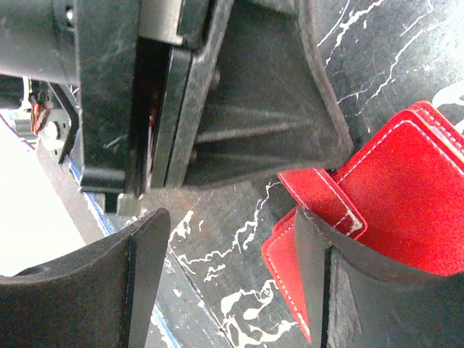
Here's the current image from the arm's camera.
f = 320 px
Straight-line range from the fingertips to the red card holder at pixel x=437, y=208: 87 mm.
